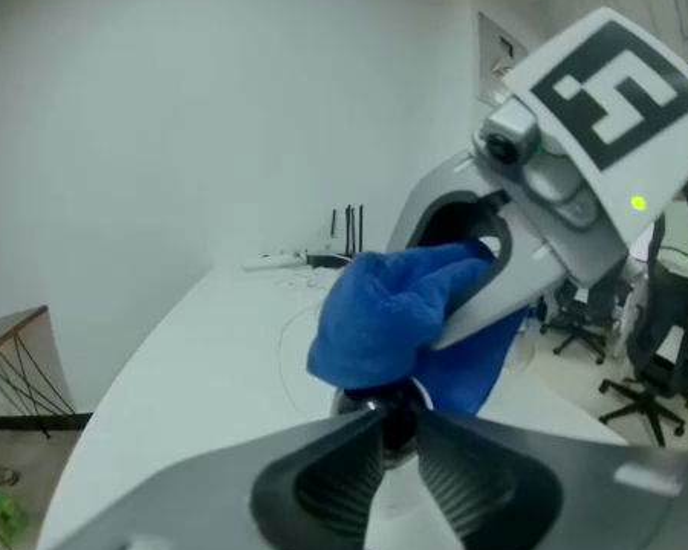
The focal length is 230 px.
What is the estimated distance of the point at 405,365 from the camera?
11.0 centimetres

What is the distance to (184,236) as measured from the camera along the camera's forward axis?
33.63 inches

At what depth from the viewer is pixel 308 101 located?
0.853 metres

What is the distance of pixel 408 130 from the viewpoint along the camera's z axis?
993 mm

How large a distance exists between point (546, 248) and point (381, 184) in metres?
1.041

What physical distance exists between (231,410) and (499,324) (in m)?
0.289

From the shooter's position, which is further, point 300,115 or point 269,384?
point 300,115

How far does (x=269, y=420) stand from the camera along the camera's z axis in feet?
0.736

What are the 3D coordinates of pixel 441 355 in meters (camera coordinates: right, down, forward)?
(0.061, 0.051, 0.132)

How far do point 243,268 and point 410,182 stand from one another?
84.2 cm

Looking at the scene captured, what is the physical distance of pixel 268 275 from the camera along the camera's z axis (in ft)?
2.487

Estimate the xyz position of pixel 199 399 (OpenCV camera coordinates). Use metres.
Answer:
(-0.188, 0.150, 0.251)

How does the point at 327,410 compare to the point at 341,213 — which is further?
the point at 341,213

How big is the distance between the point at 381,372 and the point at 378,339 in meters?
0.024

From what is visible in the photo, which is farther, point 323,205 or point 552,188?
point 323,205

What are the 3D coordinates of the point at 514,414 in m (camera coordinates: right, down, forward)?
(0.187, 0.157, 0.185)

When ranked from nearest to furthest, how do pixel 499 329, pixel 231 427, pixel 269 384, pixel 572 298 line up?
1. pixel 499 329
2. pixel 231 427
3. pixel 269 384
4. pixel 572 298

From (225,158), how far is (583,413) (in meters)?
1.179

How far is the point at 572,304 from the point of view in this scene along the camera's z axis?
1.099 metres

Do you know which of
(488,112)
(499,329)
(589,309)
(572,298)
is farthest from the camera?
(572,298)

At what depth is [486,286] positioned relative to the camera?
104 millimetres

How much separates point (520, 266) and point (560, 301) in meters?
1.861

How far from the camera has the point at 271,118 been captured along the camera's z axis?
0.837 m
